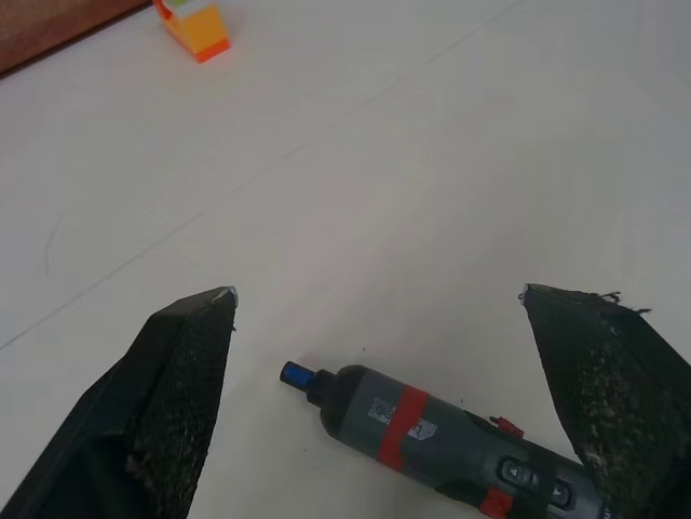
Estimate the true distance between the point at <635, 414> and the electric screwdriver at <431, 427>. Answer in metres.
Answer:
About 0.106 m
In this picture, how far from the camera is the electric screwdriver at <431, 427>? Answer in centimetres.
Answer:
About 16.1 cm
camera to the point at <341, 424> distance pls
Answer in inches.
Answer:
About 6.5 in
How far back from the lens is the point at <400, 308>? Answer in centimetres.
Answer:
About 20.6 cm
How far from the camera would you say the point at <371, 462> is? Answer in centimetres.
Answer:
About 17.9 cm
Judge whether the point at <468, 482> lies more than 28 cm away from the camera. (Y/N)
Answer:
N
